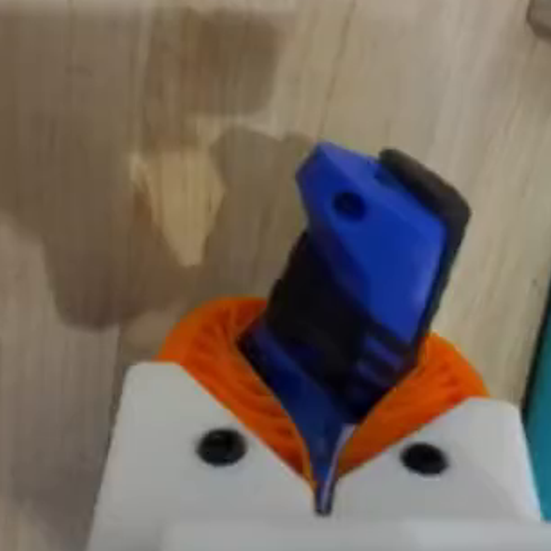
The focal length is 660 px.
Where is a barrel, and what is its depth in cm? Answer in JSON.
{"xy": [350, 269], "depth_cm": 16.2}
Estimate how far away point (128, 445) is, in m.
0.14
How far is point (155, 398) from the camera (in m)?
0.15
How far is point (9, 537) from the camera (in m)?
0.23
